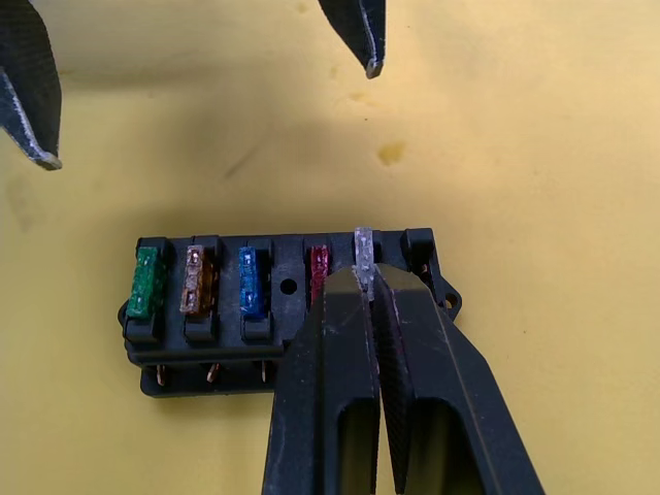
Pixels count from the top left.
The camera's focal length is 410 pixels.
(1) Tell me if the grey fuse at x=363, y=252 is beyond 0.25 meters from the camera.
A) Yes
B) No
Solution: B
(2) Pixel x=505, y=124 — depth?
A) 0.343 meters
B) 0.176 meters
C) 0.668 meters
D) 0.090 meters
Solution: B
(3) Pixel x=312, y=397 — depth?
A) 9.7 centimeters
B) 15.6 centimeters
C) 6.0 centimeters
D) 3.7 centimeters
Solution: C
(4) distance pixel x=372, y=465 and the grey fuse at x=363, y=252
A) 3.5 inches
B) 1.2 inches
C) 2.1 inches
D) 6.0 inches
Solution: C
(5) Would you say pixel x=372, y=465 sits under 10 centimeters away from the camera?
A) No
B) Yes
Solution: B
